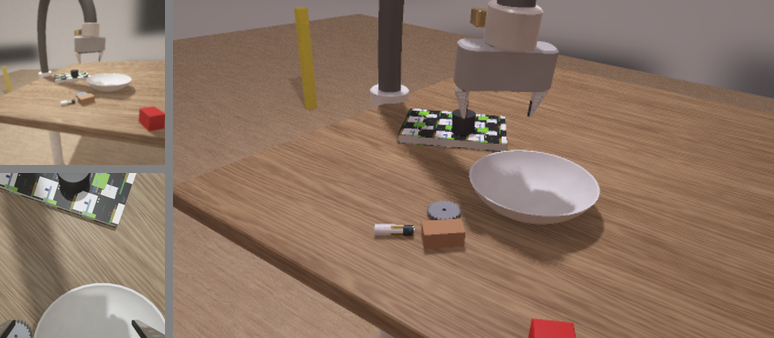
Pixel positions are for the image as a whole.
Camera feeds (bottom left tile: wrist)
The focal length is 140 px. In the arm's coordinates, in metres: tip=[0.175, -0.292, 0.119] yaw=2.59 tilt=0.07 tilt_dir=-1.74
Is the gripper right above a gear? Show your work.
Gear: pixel (20, 330)
Spot straight below the gripper: (75, 293)
Error right in the image ≈ -0.089 m
Error up in the image ≈ -0.070 m
Image right, in the arm's axes = (cos(yaw), sin(yaw)) = (cos(2.59), sin(2.59)) = (-0.852, 0.524)
Image up, in the arm's axes = (-sin(yaw), cos(yaw)) = (-0.524, -0.852)
Move = error right × image right + error up × image up = -0.089 × (-0.852, 0.524) + (-0.070) × (-0.524, -0.852) = (0.113, 0.013) m
Target = tip + move = (0.175, -0.292) + (0.113, 0.013) = (0.288, -0.279) m
Length of the move = √(0.113² + 0.013²) = 0.114 m
Lined up (within 0.02 m)? 0.114 ≥ 0.02, so no
